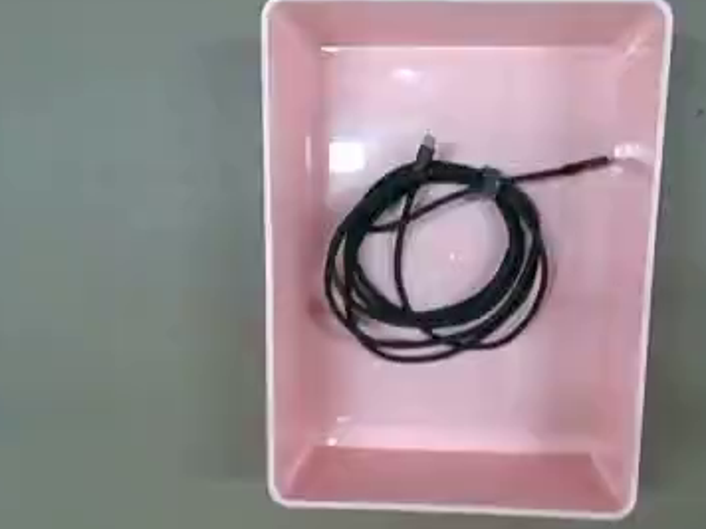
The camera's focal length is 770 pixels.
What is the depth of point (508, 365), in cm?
59.2
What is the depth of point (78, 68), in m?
0.566
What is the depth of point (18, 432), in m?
0.625
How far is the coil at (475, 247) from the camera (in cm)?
56.8
